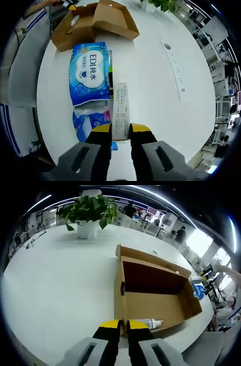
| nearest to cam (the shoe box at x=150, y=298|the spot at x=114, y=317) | The spot at x=114, y=317. |
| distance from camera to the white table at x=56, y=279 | 7.6 in. |
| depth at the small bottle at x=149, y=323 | 6.6 in. |
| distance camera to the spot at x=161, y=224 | 96.3 in. |
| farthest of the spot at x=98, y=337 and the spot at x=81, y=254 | The spot at x=81, y=254. |
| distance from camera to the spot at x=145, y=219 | 91.5 in. |
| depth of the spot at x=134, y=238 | 23.5 in. |
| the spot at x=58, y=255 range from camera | 10.2 in. |
